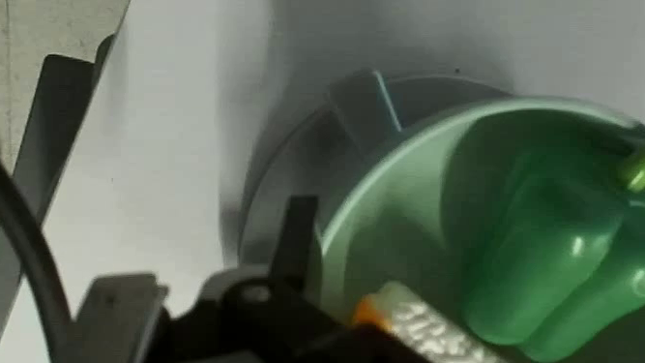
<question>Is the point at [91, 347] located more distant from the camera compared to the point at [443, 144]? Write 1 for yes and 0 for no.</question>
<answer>0</answer>
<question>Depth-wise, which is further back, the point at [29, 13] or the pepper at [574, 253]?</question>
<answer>The more distant is the point at [29, 13].</answer>
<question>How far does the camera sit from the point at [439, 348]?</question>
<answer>0.180 m.</answer>
